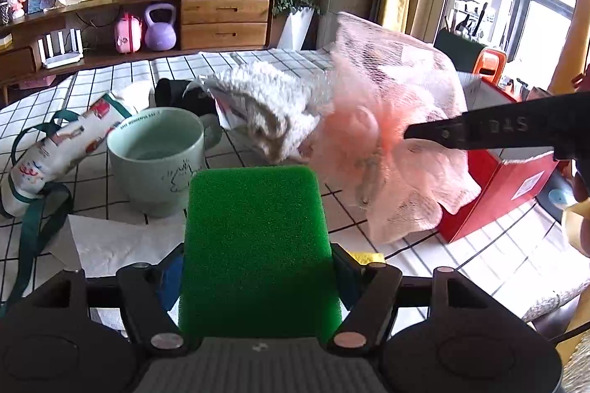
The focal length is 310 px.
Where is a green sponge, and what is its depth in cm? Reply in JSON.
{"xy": [258, 270], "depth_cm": 12.8}
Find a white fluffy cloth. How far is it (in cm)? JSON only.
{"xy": [274, 103], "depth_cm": 29.4}
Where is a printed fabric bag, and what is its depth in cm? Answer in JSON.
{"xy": [23, 193], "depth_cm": 23.2}
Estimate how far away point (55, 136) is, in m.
0.23
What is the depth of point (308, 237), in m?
0.14
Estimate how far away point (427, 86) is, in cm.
17.2
